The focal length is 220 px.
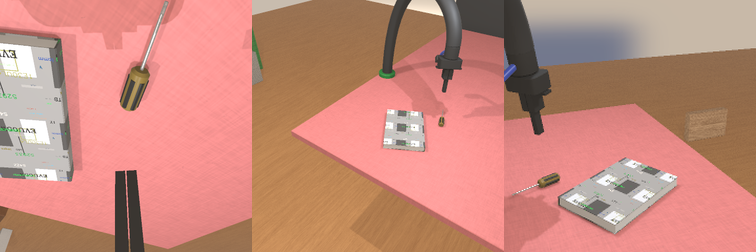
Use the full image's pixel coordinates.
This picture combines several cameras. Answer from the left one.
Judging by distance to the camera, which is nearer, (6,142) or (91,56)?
(91,56)

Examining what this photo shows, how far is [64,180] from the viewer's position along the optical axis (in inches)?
13.98

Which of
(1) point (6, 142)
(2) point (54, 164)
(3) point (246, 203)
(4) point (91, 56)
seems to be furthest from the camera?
(3) point (246, 203)

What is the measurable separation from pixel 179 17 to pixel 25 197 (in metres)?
0.42

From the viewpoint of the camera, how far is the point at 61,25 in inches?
8.15

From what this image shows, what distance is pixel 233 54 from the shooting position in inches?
8.94

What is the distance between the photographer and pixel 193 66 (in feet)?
0.78

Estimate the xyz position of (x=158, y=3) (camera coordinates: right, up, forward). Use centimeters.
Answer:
(2.9, 10.7, 19.4)

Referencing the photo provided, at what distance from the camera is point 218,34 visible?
0.698ft

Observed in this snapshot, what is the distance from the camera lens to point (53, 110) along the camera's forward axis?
0.25 m

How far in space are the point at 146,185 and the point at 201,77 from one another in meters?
0.24

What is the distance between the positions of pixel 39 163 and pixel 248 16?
310mm

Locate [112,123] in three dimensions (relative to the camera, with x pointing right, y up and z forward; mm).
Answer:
(-19, 3, 297)

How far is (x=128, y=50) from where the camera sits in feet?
0.73

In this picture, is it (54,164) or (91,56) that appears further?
(54,164)

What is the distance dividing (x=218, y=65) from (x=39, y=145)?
9.45 inches

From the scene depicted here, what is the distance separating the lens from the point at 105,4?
0.638 feet
